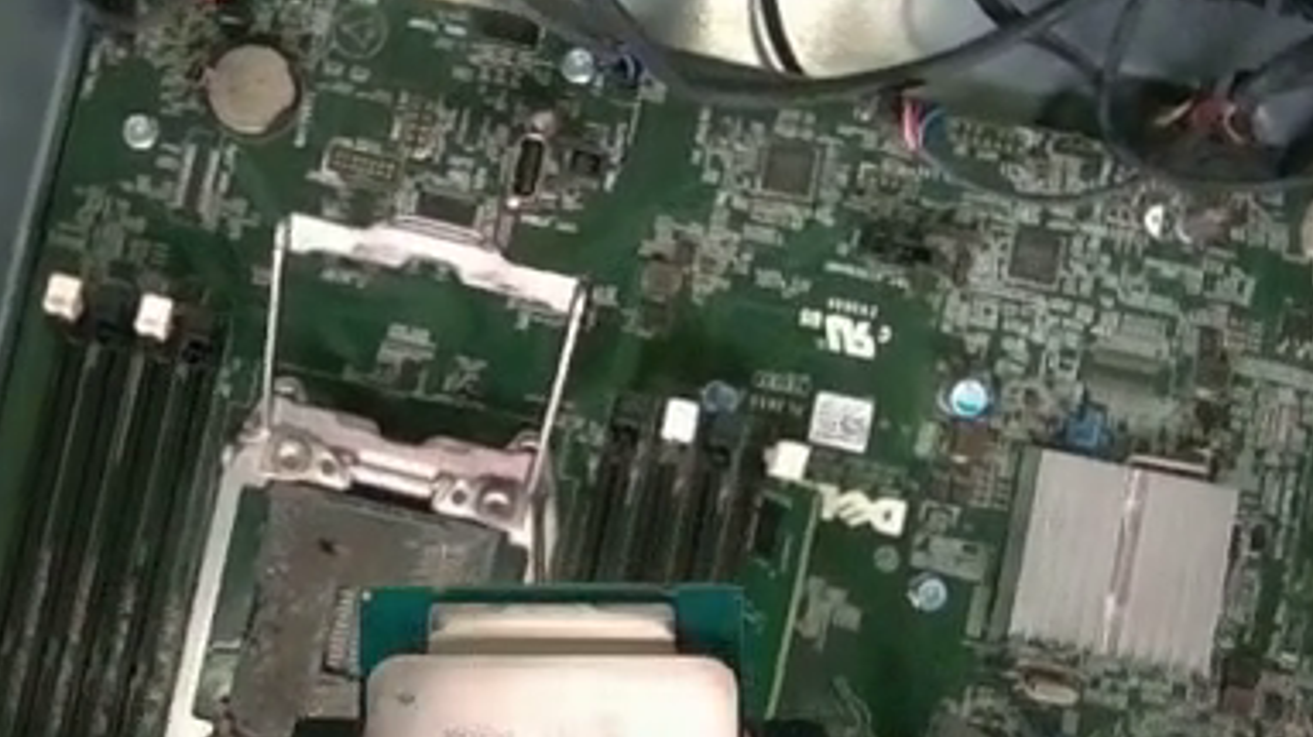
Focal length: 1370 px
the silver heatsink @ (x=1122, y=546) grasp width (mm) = 46
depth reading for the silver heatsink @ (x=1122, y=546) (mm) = 291
